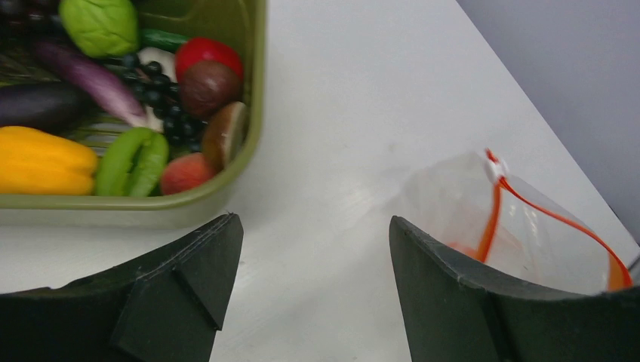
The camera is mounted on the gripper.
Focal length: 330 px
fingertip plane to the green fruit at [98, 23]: 24 centimetres
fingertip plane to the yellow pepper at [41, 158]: 11 centimetres
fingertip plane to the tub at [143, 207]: 4 centimetres
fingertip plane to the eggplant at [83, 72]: 22 centimetres
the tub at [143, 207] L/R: left
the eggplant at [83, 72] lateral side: left
